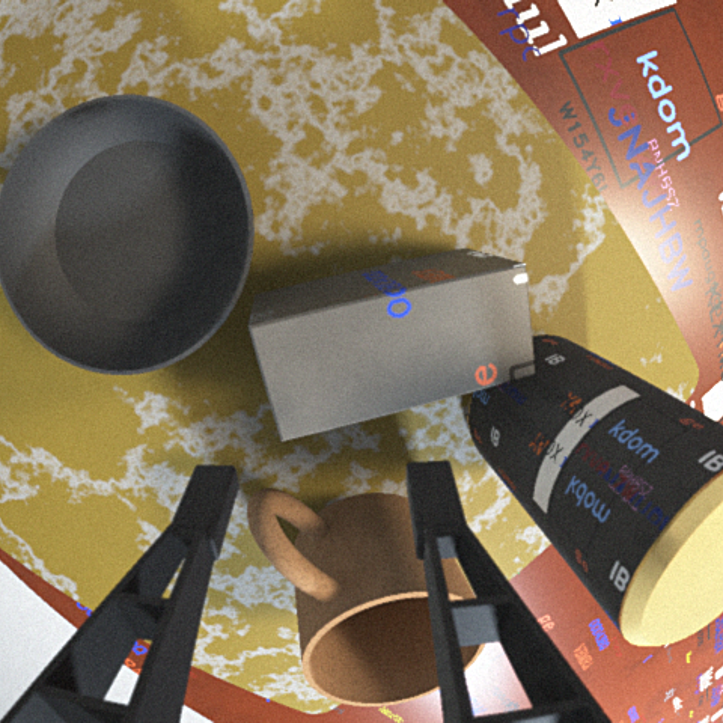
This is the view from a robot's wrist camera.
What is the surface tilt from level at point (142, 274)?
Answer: around 0°
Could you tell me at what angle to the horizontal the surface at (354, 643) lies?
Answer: around 90°
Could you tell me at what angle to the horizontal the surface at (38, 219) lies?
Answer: around 57°
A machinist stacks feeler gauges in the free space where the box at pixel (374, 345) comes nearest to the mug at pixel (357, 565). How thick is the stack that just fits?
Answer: around 3.1 cm
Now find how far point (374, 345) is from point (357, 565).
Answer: around 8.6 cm
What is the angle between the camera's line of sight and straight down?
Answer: around 21°
